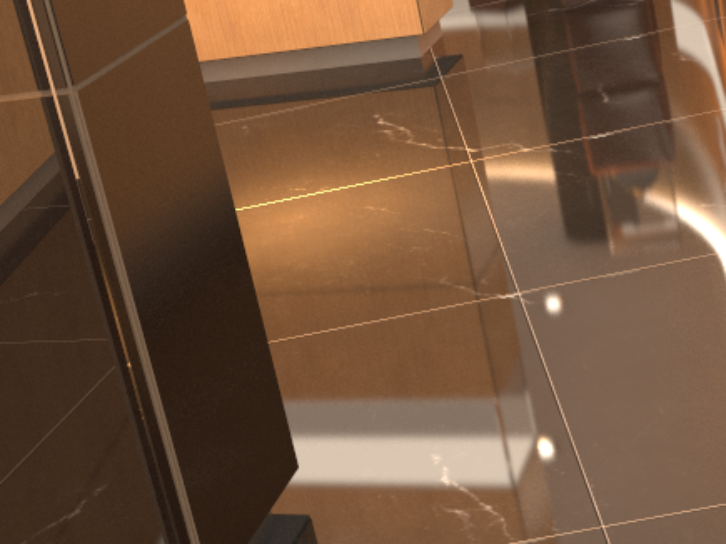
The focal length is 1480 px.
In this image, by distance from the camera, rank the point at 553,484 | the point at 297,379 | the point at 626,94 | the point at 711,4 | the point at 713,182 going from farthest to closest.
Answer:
the point at 711,4 > the point at 626,94 > the point at 713,182 > the point at 297,379 > the point at 553,484

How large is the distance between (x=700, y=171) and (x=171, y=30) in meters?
1.94

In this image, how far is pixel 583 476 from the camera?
269 centimetres

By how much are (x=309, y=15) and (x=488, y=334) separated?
2654 millimetres

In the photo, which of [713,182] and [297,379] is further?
[713,182]

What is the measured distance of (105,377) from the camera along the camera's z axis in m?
2.21

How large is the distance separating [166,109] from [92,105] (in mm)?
224

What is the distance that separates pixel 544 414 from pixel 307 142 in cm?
218

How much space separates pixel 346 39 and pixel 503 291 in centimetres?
238

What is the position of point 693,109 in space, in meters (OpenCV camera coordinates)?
(0.97, -0.48, 4.41)

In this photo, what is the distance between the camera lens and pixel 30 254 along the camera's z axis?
200 cm

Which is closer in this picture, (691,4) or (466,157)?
(466,157)

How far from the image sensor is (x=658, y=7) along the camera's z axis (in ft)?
18.3

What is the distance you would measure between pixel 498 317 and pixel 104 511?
4.62 ft

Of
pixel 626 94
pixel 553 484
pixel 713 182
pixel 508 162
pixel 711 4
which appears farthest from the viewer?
pixel 711 4

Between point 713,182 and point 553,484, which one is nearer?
point 553,484

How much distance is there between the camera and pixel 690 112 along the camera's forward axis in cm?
439

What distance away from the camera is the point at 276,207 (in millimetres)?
4359

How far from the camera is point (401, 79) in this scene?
5.40 meters

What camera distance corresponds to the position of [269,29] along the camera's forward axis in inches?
225

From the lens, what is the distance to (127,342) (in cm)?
230

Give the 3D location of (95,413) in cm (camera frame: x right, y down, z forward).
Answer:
(-39, 20, 215)

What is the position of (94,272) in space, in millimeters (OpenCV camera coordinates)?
(-403, 2, 2208)
